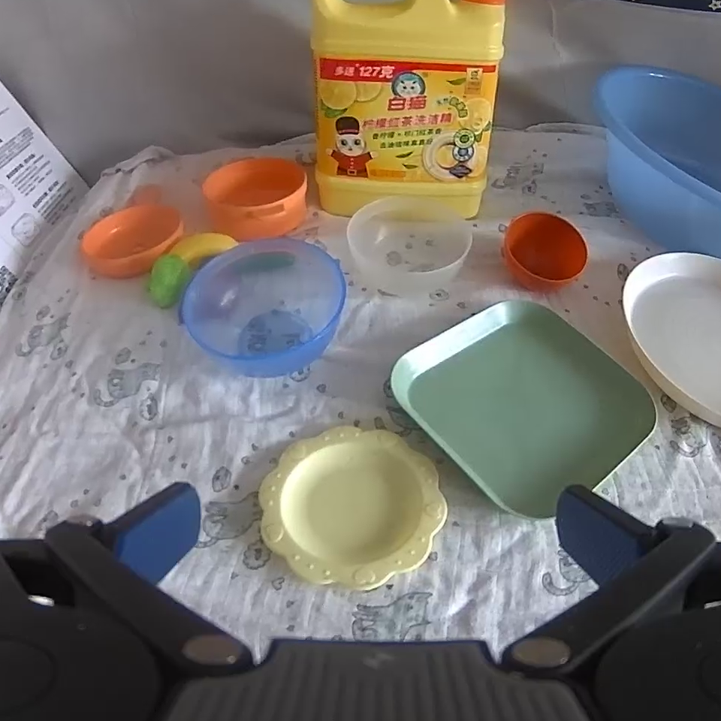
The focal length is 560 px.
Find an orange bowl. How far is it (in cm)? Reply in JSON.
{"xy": [543, 248], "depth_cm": 42.3}
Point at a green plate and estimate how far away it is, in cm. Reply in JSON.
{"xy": [535, 411], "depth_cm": 34.1}
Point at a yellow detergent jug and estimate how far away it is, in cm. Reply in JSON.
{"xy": [405, 76], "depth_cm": 38.9}
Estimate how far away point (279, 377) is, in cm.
35.7
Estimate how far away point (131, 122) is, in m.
0.579
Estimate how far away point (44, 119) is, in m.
0.572
